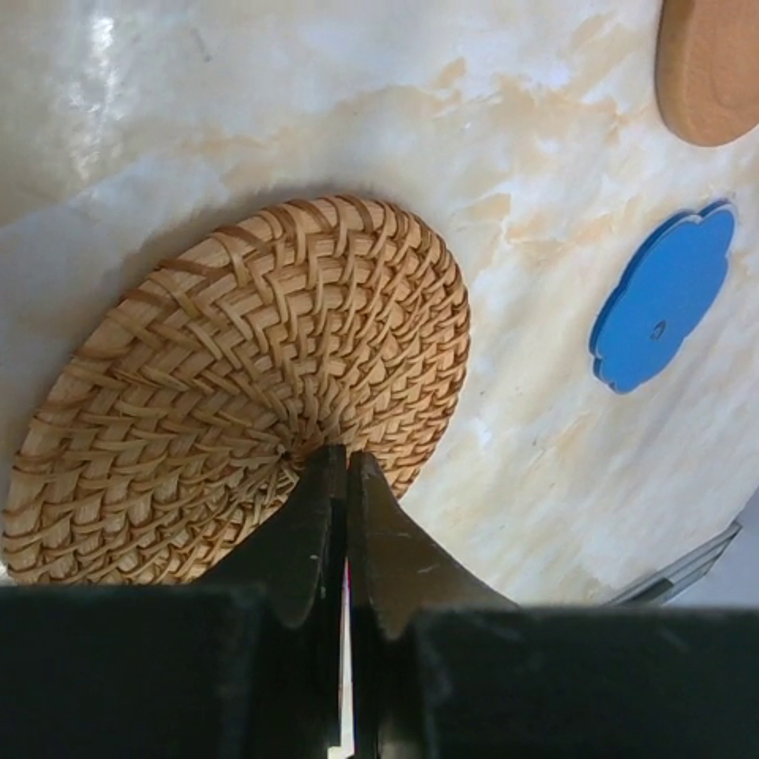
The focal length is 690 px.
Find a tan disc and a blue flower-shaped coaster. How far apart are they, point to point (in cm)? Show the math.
Tan disc: pixel (739, 48), depth ~ 16.6 cm
Blue flower-shaped coaster: pixel (664, 293), depth ~ 23.4 cm
Gap in the image plane ~ 5.4 cm
Depth gap = 23.4 - 16.6 = 6.8 cm
Straight-line distance = sqrt(gap in the image plane**2 + depth gap**2) = sqrt(5.4**2 + 6.8**2) = 8.7 cm
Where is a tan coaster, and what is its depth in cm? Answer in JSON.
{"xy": [279, 348], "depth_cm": 12.1}
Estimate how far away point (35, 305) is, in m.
0.095
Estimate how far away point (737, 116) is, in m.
0.184
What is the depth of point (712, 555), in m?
0.745
